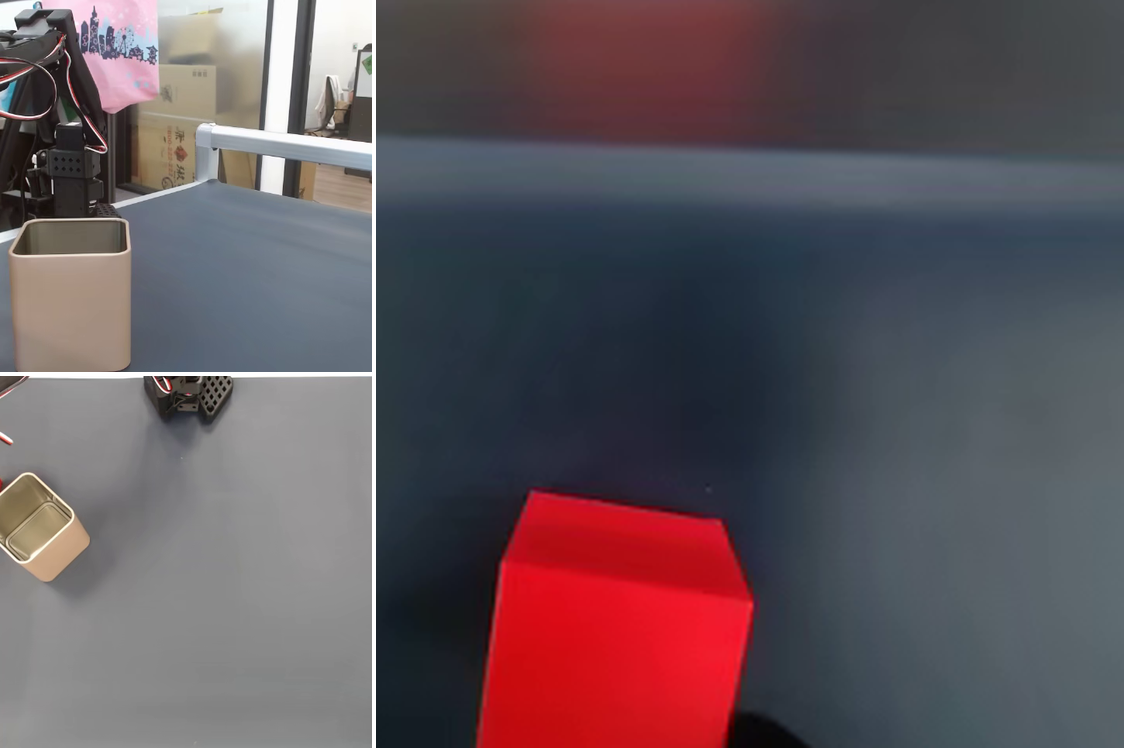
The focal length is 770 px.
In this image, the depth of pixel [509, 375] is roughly 10.9 cm.
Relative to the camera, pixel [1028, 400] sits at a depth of 11.7 cm.
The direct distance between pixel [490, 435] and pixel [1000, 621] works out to 8.1 cm.
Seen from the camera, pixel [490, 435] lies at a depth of 11.0 cm.
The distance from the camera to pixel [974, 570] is 12.3 cm.
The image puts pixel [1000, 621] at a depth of 12.4 cm.
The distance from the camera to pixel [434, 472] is 11.0 cm.
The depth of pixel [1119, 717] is 12.8 cm.
